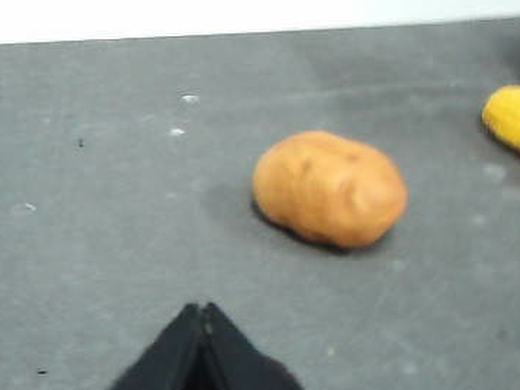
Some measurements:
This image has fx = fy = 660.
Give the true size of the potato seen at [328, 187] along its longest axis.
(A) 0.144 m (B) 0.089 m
B
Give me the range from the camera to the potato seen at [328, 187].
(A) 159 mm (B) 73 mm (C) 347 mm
C
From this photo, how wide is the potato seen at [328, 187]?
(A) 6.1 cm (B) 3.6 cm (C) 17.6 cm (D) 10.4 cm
A
